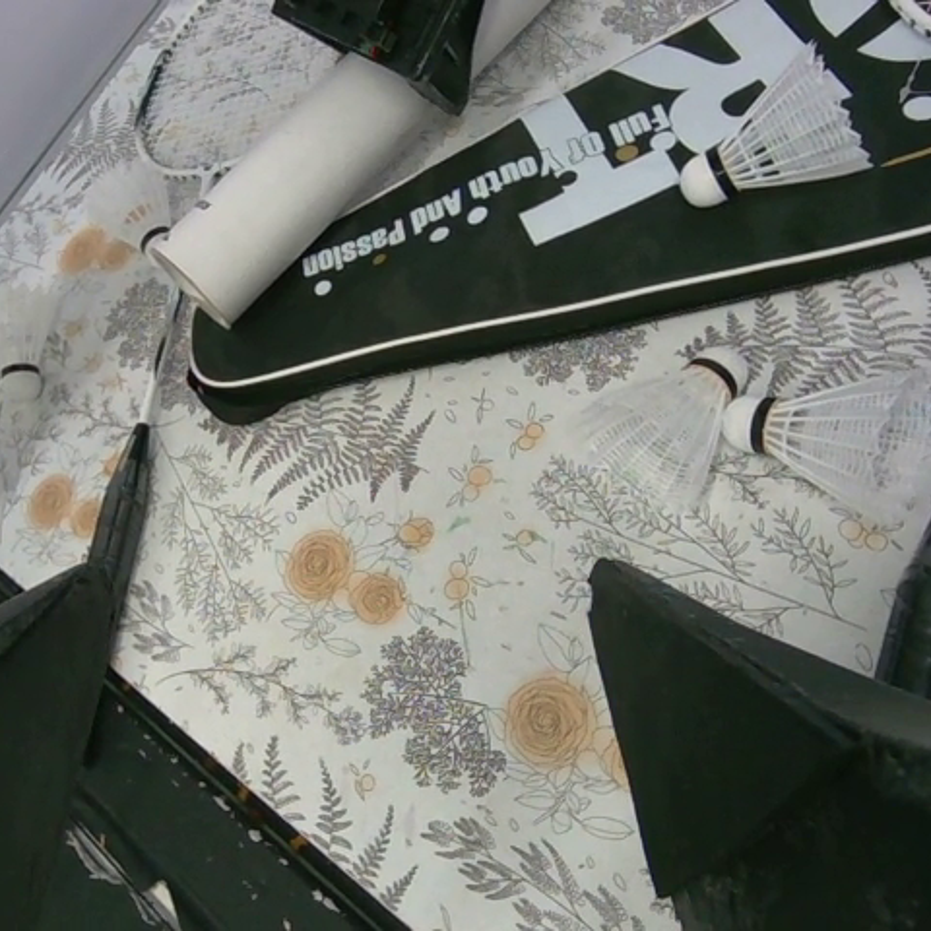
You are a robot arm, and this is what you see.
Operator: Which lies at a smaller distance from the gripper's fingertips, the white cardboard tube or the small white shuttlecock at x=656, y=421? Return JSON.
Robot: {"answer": "small white shuttlecock"}
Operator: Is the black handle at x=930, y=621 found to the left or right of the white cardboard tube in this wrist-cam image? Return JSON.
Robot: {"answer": "right"}
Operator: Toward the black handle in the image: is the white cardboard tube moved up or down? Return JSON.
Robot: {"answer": "down"}
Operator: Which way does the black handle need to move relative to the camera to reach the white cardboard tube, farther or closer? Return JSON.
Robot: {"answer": "farther"}
